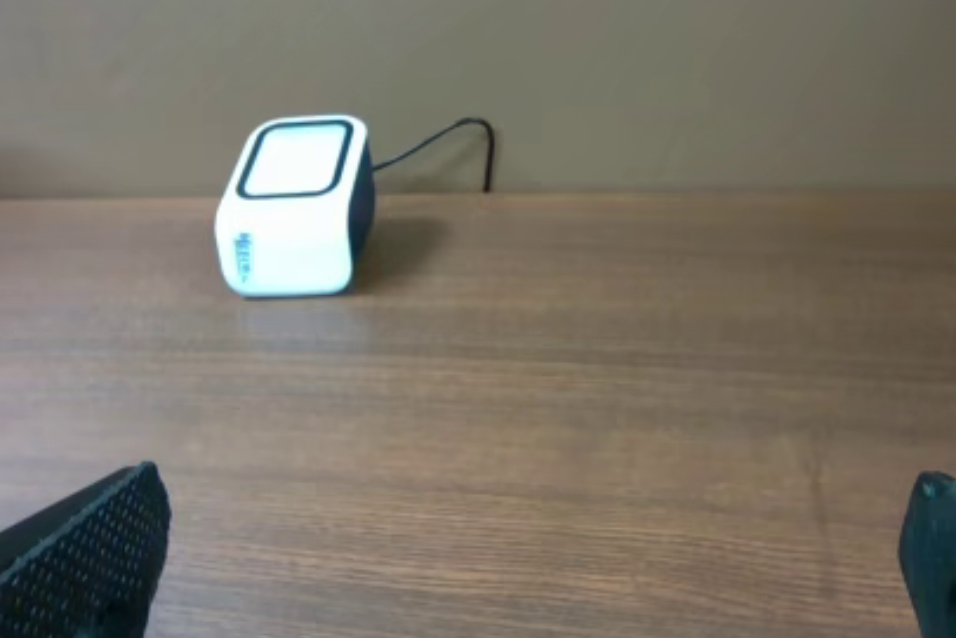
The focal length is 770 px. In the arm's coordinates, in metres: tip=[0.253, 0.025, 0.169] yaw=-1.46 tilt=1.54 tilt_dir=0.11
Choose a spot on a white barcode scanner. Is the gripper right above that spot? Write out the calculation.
White barcode scanner: at (297, 201)
Where the gripper would land: below the image
Offset right in the image ≈ -0.163 m
Offset up in the image ≈ 0.377 m
Image right, in the arm's axes = (cos(yaw), sin(yaw)) = (cos(-1.46), sin(-1.46)) = (0.111, -0.994)
Image up, in the arm's axes = (-sin(yaw), cos(yaw)) = (0.994, 0.111)
Move = offset right × image right + offset up × image up = -0.163 × (0.111, -0.994) + 0.377 × (0.994, 0.111) = (0.357, 0.204) m
New position = tip + move = (0.253, 0.025) + (0.357, 0.204) = (0.610, 0.229) m
Distance to move = √(0.357² + 0.204²) = 0.411 m
Lined up (within 0.02 m)? 0.411 ≥ 0.02, so no
